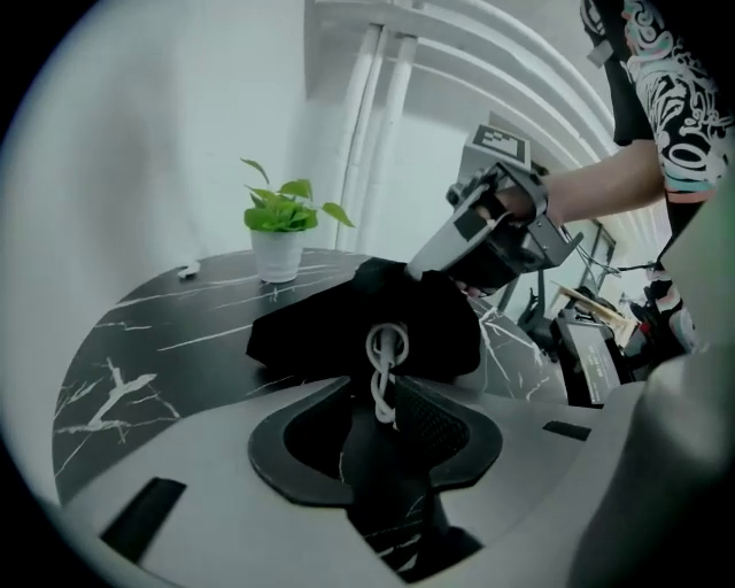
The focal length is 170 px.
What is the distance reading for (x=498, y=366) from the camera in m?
0.192

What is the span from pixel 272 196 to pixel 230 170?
15.04 inches

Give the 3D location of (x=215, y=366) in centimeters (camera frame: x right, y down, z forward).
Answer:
(-14.9, 7.0, 12.7)

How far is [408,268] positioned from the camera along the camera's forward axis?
14.2 centimetres

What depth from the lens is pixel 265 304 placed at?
0.240 meters

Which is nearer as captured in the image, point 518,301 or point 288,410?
point 288,410

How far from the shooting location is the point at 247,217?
247 mm

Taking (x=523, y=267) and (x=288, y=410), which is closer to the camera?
(x=288, y=410)

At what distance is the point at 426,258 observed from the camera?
0.429ft

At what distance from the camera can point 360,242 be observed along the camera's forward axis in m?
0.831

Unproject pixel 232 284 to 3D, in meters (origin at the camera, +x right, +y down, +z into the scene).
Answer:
(-0.258, -0.018, 0.275)

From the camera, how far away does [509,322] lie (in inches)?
12.71

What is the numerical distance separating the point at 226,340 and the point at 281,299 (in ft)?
0.374

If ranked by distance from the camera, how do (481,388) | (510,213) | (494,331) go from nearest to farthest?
(510,213)
(481,388)
(494,331)

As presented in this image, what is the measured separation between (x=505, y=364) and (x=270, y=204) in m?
0.436

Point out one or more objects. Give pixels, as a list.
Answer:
- bag (343, 329)

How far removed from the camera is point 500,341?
0.813ft

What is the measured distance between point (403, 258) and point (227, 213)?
2.998ft
